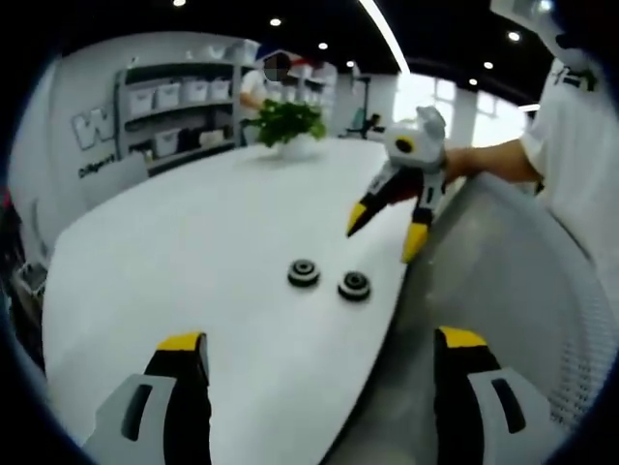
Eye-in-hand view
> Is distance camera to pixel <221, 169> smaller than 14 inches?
No.
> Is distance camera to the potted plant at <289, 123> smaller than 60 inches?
Yes.
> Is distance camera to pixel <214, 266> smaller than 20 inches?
Yes.
